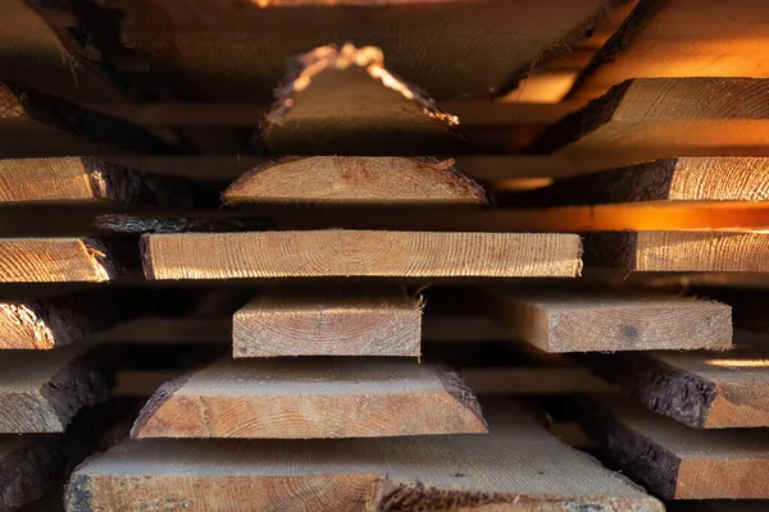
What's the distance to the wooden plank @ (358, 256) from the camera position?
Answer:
55 cm
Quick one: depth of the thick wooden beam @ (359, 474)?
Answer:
55 cm
